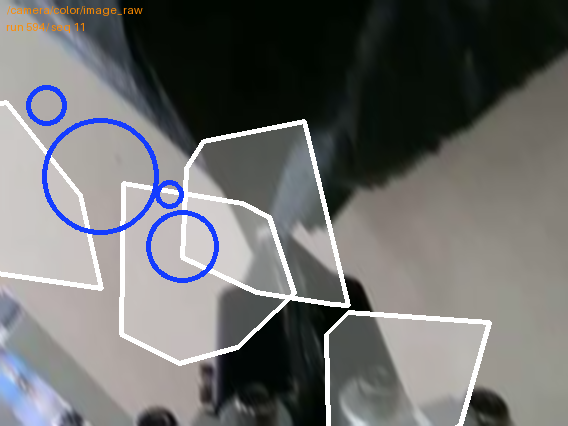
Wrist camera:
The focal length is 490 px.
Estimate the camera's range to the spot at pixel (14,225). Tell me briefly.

About 0.545 meters.

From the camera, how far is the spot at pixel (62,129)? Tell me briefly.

Maybe 0.464 meters.

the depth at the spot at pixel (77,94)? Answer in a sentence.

It's roughly 0.442 meters from the lens.

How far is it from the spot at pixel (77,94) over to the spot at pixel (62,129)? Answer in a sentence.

My estimate is 0.040 meters.

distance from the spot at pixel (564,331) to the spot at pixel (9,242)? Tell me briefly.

roughly 0.581 meters

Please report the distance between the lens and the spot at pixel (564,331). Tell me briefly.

Close to 0.434 meters.

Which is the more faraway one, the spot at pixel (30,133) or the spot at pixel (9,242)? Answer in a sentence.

The farther one is the spot at pixel (9,242).

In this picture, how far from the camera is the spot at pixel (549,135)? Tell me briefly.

Maybe 0.364 meters.

